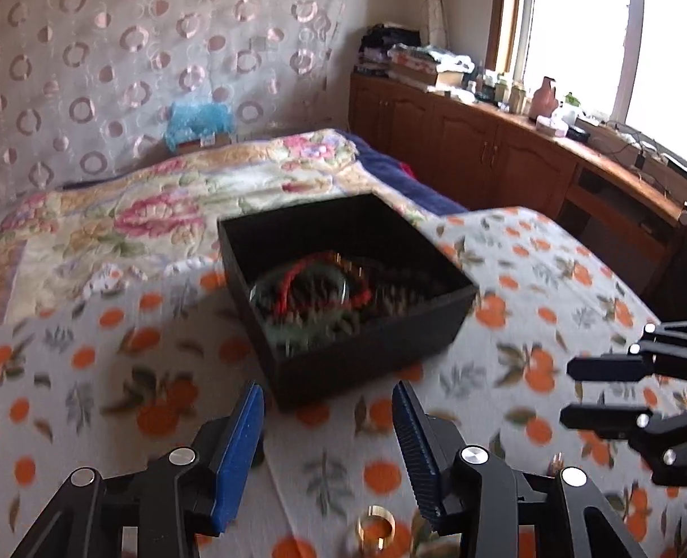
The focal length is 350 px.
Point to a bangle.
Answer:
[298, 308]

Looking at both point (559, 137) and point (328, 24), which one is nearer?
point (559, 137)

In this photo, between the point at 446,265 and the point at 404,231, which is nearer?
the point at 446,265

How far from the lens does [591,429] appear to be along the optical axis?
138 millimetres

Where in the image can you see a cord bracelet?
(330, 281)

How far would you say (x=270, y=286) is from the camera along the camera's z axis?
0.24m

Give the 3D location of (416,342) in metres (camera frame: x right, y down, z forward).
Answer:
(0.043, 0.037, 0.198)

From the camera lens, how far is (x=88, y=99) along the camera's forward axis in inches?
49.02

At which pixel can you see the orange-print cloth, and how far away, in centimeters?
[114, 370], 18.8 centimeters

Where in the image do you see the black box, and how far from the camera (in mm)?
[375,337], 171 mm

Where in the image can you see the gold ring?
(375, 527)

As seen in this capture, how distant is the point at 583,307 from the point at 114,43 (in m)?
2.03

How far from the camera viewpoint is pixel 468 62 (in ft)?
4.91

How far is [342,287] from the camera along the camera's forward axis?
0.23 metres

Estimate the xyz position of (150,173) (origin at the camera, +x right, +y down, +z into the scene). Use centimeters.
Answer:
(-68.6, -39.1, 107.3)

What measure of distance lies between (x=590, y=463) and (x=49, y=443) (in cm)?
34.8

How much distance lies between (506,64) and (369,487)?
2131mm

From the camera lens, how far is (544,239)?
37.0 centimetres

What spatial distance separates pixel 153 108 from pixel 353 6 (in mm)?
1324

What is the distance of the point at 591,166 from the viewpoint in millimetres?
971

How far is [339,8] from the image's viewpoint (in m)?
1.62

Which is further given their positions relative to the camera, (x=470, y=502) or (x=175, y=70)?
(x=175, y=70)

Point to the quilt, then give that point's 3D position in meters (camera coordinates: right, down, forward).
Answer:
[149, 207], at (-0.579, -0.225, 0.919)
